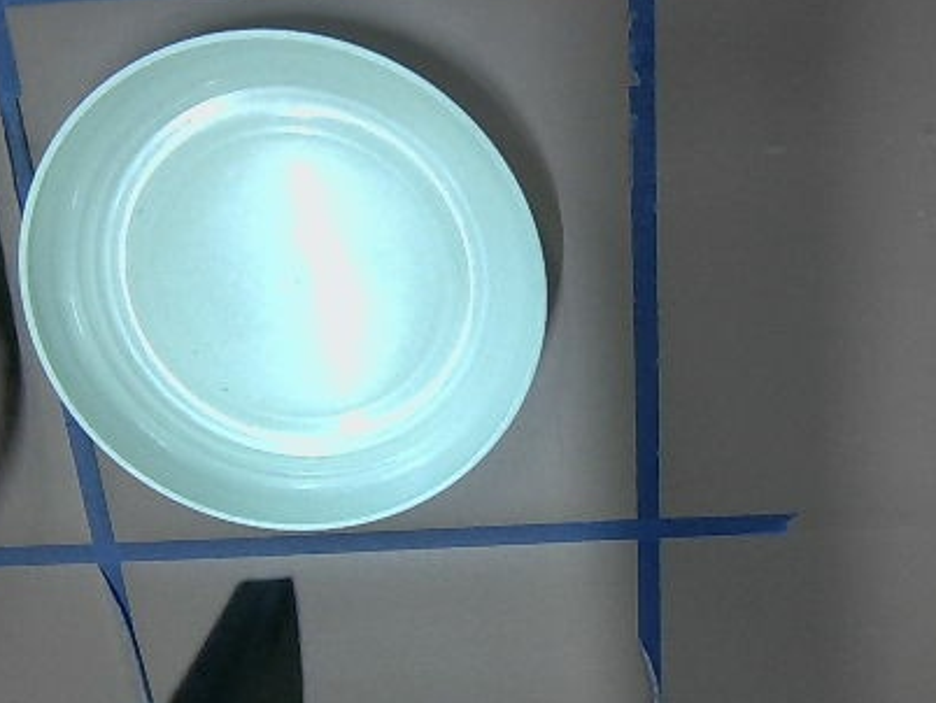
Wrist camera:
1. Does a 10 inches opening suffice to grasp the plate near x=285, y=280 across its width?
yep
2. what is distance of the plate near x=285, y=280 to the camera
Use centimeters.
42.7
